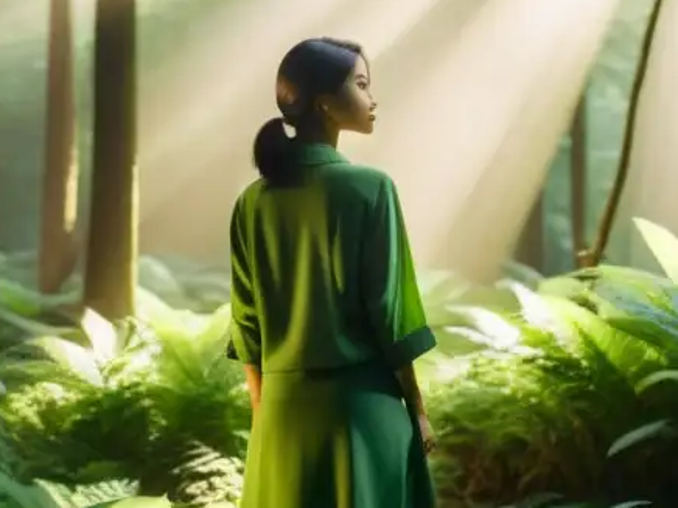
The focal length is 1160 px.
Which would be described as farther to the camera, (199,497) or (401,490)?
(199,497)

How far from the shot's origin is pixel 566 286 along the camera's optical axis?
7.79m

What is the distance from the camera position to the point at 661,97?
32.9 m

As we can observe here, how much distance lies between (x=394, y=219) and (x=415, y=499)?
2.99 ft

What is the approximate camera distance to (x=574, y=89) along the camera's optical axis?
16504 millimetres

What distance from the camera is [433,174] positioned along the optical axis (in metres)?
21.5

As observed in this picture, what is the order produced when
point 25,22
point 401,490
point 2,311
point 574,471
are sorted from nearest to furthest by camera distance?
point 401,490 → point 574,471 → point 2,311 → point 25,22

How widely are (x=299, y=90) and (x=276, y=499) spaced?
4.37ft

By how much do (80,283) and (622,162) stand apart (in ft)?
29.4

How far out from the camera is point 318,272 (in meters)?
3.78

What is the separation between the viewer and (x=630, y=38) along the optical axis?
27011mm

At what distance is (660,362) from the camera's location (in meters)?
6.01

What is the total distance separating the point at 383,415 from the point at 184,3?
885 inches

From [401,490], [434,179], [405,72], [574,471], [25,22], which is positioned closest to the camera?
[401,490]

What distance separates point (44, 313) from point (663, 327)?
7.64 m

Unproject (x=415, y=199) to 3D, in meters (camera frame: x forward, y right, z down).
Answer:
(21.47, 1.41, -1.02)

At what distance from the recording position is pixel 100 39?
9577mm

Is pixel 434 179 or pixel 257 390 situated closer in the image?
pixel 257 390

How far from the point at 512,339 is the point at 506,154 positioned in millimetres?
12560

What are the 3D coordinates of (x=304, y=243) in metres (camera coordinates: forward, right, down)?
(3.82, -0.12, -0.04)

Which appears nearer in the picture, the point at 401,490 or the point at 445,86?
the point at 401,490

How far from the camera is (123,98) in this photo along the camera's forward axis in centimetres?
951

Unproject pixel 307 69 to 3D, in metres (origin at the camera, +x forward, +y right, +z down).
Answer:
(3.79, -0.11, -0.61)
